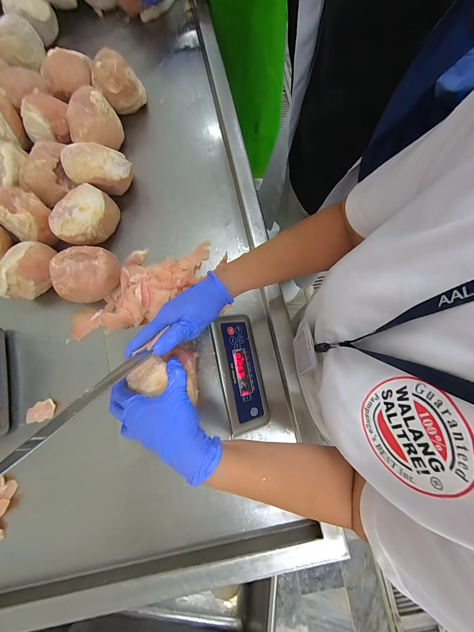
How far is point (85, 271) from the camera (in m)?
0.51
